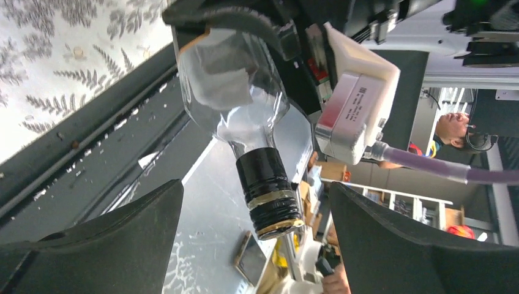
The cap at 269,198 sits 1 cm from the gripper's fingertips.
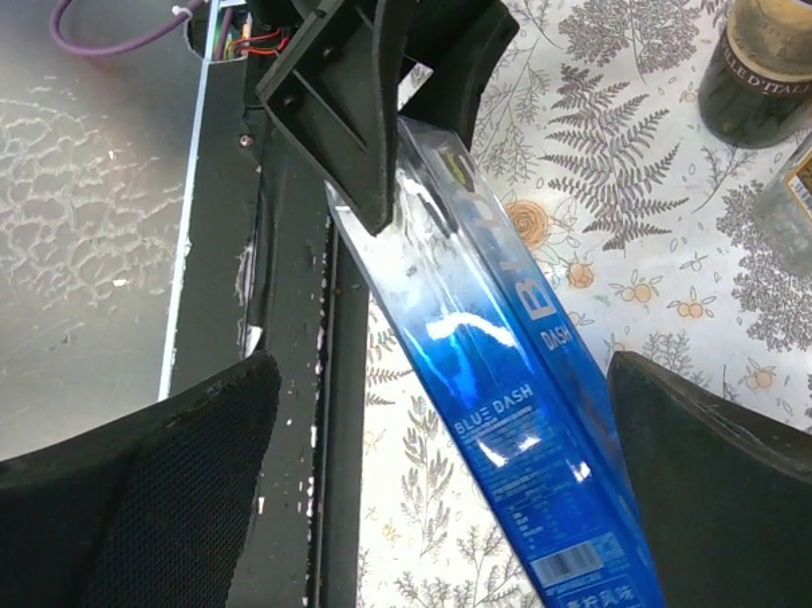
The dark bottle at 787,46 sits 29 cm from the gripper's fingertips.
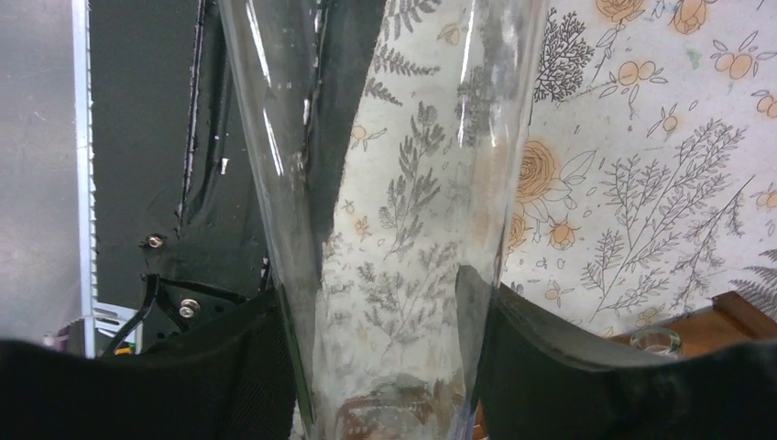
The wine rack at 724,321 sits 27 cm from the gripper's fingertips.
